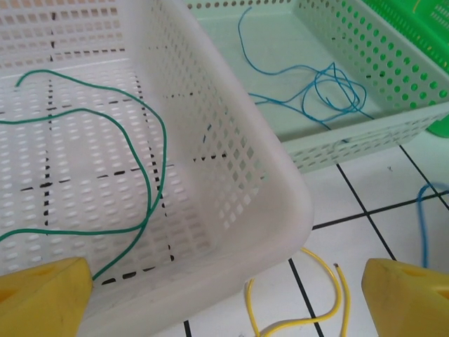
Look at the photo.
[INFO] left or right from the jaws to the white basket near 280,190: right
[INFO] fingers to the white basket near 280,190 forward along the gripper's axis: 75 mm
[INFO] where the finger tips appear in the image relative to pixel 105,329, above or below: above
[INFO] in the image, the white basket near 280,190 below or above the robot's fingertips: above
